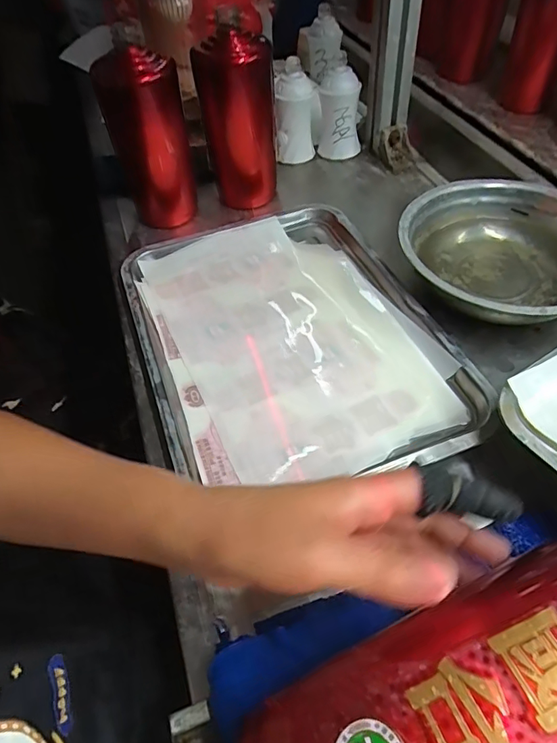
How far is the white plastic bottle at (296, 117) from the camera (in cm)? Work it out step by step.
Edges: (294, 56), (294, 165)
Real size ≈ 14.8 cm
Size in pixels = 165 - 56 = 109 px
Focal length ≈ 470 px
Depth = focal length · real size / size in pixels = 470 · 14.8 / 109 = 63.8 cm
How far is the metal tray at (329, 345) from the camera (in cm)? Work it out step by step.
Edges: (171, 464), (490, 385)
Real size ≈ 31.0 cm
Size in pixels = √((490 - 171)² + (464 - 385)²) = 329 px
Depth = focal length · real size / size in pixels = 470 · 31.0 / 329 = 44.3 cm
